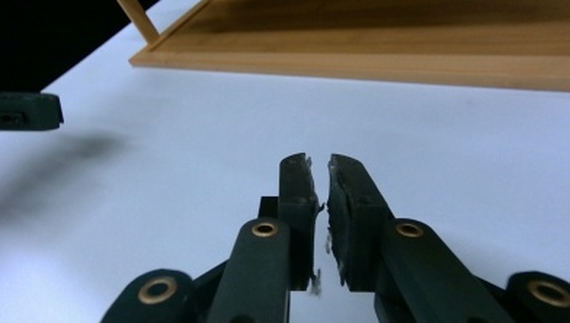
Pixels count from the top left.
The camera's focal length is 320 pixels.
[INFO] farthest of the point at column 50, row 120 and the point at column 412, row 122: point at column 50, row 120
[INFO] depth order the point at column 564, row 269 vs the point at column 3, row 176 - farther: point at column 3, row 176
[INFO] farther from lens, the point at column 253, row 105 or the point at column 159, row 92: point at column 159, row 92
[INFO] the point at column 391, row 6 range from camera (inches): 11.2
